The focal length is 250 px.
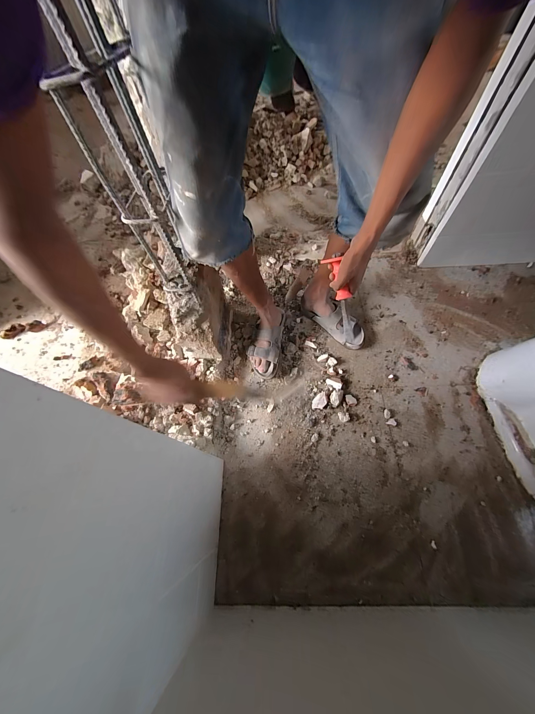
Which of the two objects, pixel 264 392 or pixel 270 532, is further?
pixel 264 392

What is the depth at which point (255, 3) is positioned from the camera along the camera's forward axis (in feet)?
1.034

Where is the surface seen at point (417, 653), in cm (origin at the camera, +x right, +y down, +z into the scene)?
(38.3, 75.7, 62.9)

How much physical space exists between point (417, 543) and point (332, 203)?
1.312m

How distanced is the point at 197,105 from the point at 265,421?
0.697 m

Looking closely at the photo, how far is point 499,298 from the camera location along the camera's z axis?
3.016 feet

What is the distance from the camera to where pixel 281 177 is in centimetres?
127.9

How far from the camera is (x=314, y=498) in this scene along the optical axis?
656mm

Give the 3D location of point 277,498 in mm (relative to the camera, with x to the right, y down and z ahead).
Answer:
(28, 381, 663)

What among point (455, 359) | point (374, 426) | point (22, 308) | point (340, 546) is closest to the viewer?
point (340, 546)

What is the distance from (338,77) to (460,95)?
0.163 m

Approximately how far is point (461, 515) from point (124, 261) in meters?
1.390

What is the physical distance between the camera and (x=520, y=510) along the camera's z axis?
0.619 metres

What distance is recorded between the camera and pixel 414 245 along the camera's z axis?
1006 mm

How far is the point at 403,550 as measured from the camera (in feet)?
1.950

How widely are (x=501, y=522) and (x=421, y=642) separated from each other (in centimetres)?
37.6

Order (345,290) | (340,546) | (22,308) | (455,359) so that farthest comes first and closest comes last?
1. (22,308)
2. (455,359)
3. (340,546)
4. (345,290)

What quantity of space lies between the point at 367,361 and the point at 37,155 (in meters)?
0.839

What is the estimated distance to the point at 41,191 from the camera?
24.5 centimetres

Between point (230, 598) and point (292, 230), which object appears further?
point (292, 230)

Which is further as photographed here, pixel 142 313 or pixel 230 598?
pixel 142 313

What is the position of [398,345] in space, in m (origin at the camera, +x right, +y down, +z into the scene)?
(0.453, -0.039, 0.848)

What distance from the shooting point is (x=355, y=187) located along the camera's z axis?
0.477 m
